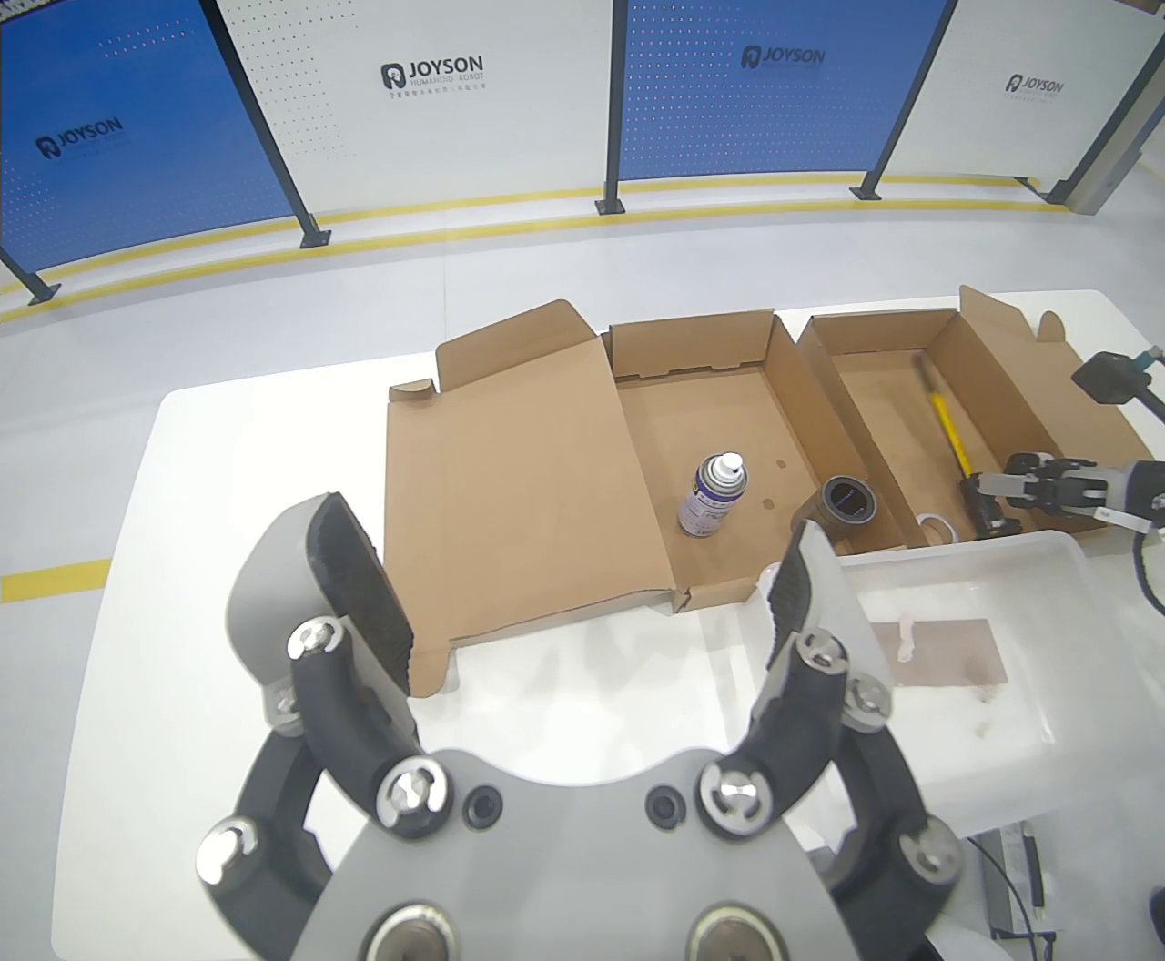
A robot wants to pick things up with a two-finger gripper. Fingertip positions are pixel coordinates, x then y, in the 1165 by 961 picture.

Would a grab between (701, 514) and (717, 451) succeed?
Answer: Yes

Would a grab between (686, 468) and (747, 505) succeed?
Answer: Yes

